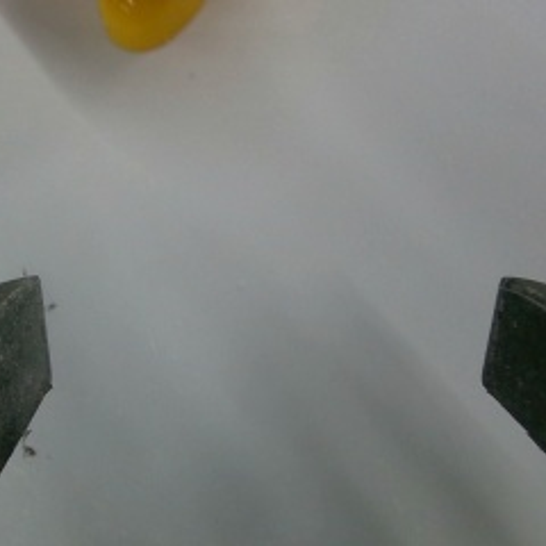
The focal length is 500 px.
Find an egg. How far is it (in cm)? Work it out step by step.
Position in the image: (149, 30)
Edge pixels: (105, 26), (185, 26)
Size in the image = 185 − 105 = 80 px
Actual size ≈ 2.6 cm
Depth = focal length × actual size ÷ size in the image = 500 × 2.6 ÷ 80 = 16.2 cm
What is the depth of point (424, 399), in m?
0.129
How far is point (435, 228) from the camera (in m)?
0.140
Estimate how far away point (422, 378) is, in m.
0.130
